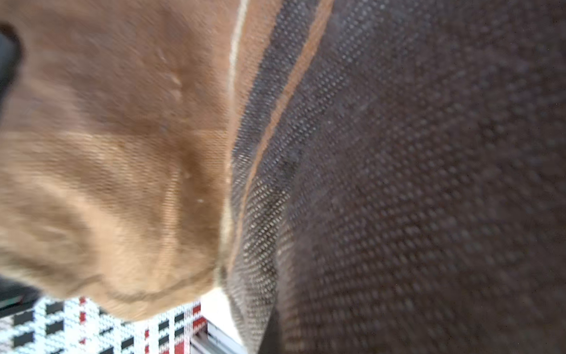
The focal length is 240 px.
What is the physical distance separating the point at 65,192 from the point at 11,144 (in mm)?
23

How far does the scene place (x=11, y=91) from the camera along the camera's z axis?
9.5 cm

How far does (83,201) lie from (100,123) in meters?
0.033

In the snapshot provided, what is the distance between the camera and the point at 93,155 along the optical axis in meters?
0.109

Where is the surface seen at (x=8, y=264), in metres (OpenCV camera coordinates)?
(-0.109, 0.032, 0.104)

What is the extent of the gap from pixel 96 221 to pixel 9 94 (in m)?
0.054

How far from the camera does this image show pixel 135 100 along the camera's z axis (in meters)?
0.112

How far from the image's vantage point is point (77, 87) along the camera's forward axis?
0.102m

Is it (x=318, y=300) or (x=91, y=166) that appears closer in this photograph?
(x=318, y=300)

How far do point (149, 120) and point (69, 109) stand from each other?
0.027m

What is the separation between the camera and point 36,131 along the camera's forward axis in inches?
3.87

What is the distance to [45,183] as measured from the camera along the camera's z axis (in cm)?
10.4

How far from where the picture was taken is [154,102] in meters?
0.115

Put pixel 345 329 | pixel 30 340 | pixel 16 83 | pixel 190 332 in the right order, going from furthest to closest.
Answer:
pixel 190 332
pixel 30 340
pixel 16 83
pixel 345 329

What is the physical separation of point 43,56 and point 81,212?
6.0cm

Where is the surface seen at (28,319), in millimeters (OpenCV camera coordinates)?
(-395, 207, 410)

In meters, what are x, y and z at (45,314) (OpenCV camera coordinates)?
(-0.382, 0.207, 0.424)

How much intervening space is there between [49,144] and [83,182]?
0.018 m

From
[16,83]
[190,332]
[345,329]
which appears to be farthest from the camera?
[190,332]

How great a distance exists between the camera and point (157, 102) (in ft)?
0.378

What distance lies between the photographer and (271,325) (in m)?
0.073

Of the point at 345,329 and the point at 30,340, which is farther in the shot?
the point at 30,340

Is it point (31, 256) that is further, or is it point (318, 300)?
point (31, 256)
